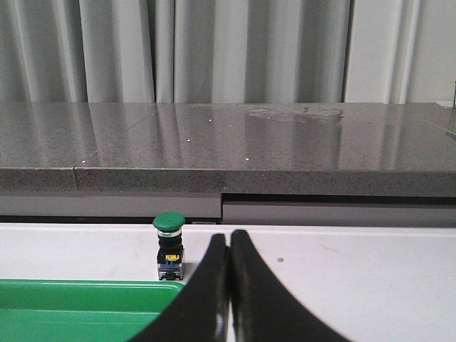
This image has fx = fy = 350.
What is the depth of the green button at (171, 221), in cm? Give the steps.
True size ≈ 3.8 cm
Opposite edges: (152, 221), (184, 221)
Size in pixels = 184 - 152 = 32 px
Depth = focal length × true size / size in pixels = 350 × 3.8 / 32 = 41.6 cm
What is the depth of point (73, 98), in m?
1.14
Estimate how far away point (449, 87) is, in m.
1.06
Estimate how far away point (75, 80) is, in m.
1.12
